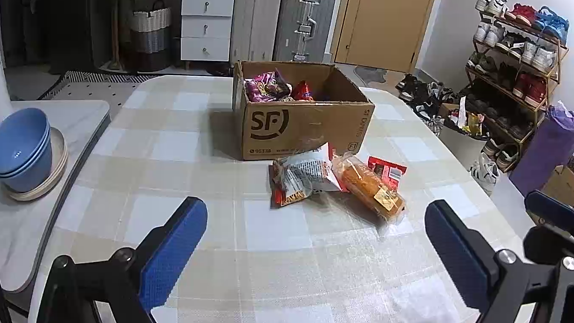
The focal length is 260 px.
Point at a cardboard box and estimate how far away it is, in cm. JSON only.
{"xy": [276, 128], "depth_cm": 48.0}
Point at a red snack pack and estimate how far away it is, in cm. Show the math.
Pixel: (387, 171)
Edges: (367, 163), (400, 178)
Size in pixels = sqrt((400 - 367)**2 + (178 - 163)**2) = 36 px
Real size ~ 7.6 cm
Depth = focal length * real size / size in pixels = 260 * 7.6 / 36 = 54.9 cm
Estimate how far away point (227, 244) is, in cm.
33.8
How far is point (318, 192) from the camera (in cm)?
46.8
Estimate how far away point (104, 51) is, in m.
1.737
